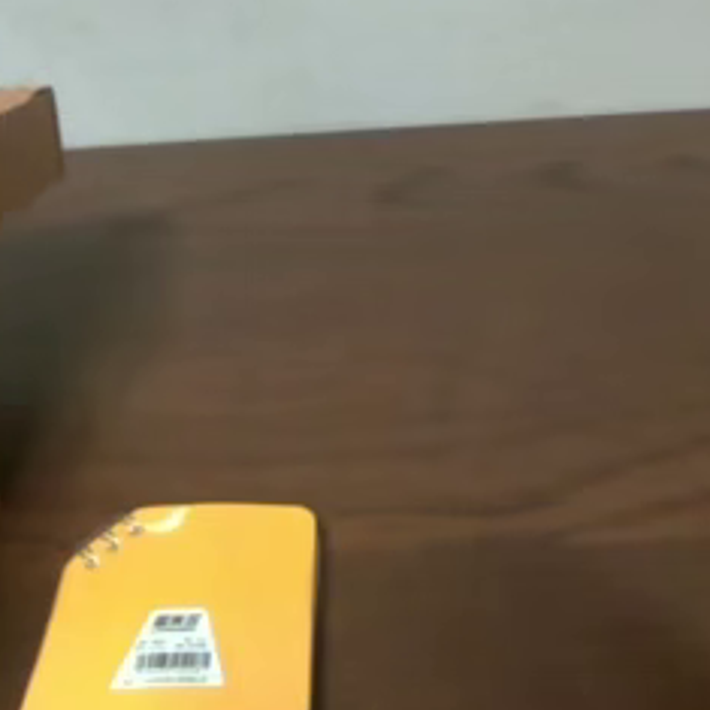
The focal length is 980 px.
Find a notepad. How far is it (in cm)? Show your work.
Pixel: (179, 645)
Opposite edges: (46, 631), (312, 631)
Apparent size = 312 − 46 = 266 px
Physical size ≈ 7.9 cm
Depth = focal length × physical size ÷ apparent size = 980 × 7.9 ÷ 266 = 29.1 cm
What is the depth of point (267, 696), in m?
0.27
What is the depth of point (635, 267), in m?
0.46
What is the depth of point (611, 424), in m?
0.37
